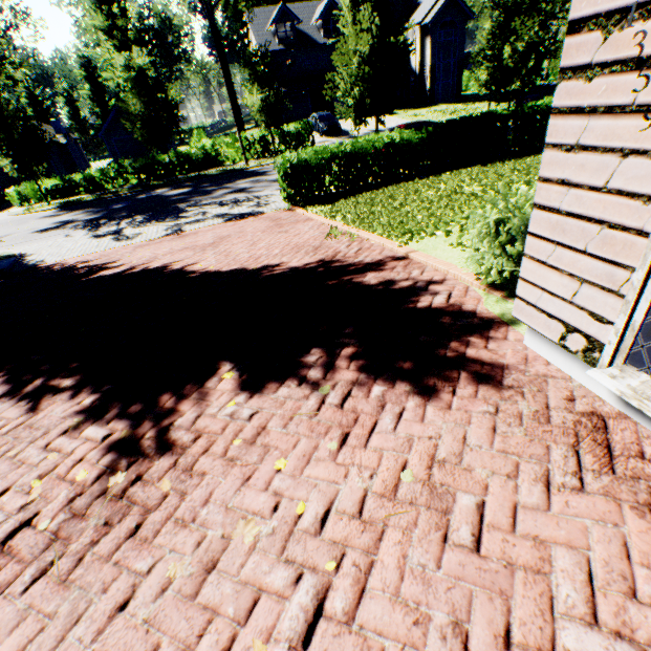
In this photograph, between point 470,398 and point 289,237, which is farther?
point 289,237

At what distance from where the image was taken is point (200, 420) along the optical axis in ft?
9.78

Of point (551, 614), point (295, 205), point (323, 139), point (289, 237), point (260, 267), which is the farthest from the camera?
point (323, 139)

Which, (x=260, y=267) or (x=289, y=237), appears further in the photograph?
(x=289, y=237)

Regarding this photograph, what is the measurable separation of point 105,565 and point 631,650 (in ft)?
8.90

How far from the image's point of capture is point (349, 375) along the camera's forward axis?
3153 millimetres

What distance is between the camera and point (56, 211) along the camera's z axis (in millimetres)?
20489

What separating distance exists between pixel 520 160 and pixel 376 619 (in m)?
13.6

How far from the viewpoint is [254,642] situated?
1632 mm

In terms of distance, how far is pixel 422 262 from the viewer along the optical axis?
16.8ft

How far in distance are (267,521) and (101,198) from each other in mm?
25598

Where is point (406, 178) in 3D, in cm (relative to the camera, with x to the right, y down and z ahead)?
(323, -587, 1333)

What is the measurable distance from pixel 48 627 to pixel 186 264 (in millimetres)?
6930

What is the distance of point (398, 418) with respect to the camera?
263 centimetres

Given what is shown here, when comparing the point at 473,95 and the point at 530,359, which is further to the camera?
the point at 473,95

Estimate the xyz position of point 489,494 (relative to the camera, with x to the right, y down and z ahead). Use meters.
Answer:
(1.00, 1.02, 2.03)

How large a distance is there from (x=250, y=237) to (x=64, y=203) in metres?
19.6

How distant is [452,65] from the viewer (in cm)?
3508

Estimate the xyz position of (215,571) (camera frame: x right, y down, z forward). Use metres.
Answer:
(-0.63, 1.41, 1.93)

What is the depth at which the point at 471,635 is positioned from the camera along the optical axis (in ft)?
4.99

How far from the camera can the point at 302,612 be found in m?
1.70

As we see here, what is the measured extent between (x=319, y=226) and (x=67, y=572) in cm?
802

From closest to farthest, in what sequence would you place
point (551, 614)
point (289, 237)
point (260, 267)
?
1. point (551, 614)
2. point (260, 267)
3. point (289, 237)
